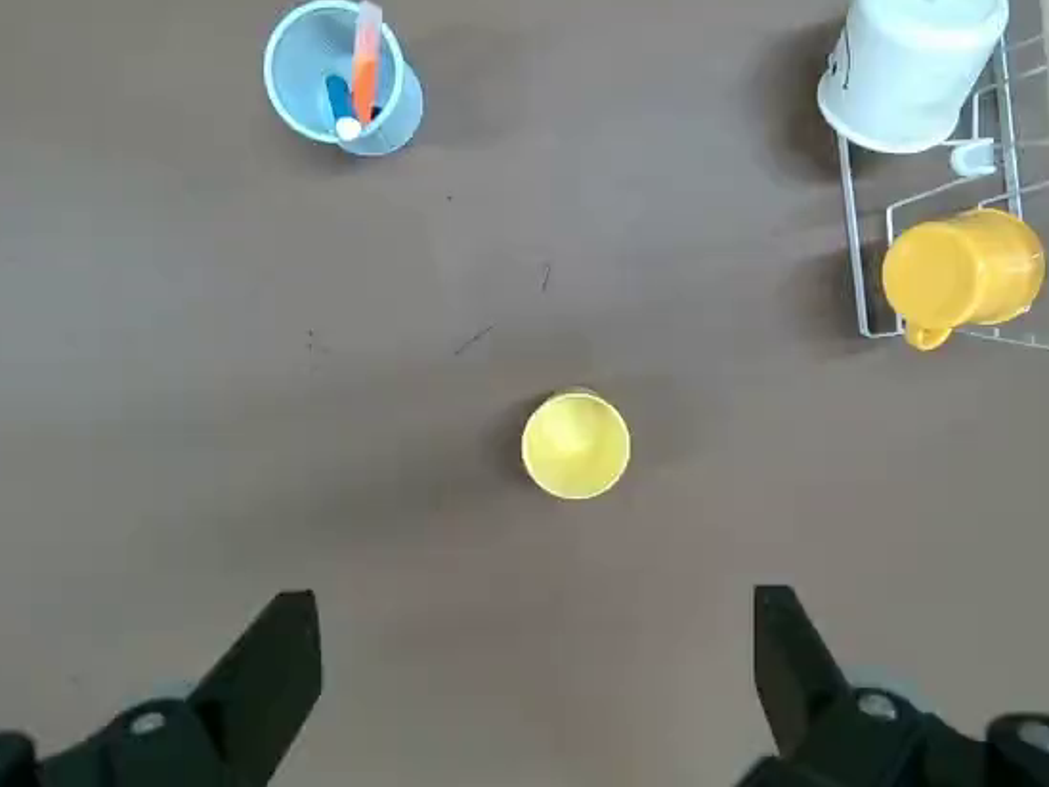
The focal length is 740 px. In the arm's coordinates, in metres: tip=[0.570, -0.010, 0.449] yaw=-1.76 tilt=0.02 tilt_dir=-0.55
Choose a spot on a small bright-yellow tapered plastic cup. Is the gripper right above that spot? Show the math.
Small bright-yellow tapered plastic cup: pixel (574, 444)
Going straight down, the gripper lands at: (571, 346)
Gap right in the picture ≈ 0.002 m
Gap up in the picture ≈ -0.072 m
Picture right, in the arm's axes = (cos(yaw), sin(yaw)) = (cos(-1.76), sin(-1.76)) = (-0.188, -0.982)
Picture up, in the arm's axes = (-sin(yaw), cos(yaw)) = (0.982, -0.188)
Move = gap right * picture right + gap up * picture up = 0.002 * (-0.188, -0.982) + (-0.072) * (0.982, -0.188) = (-0.071, 0.012) m
Target = tip + move = (0.570, -0.010) + (-0.071, 0.012) = (0.499, 0.002) m
Length of the move = sqrt((-0.071)^2 + 0.012^2) = 0.072 m
Lined up (within 0.02 m)? 0.072 >= 0.02, so no
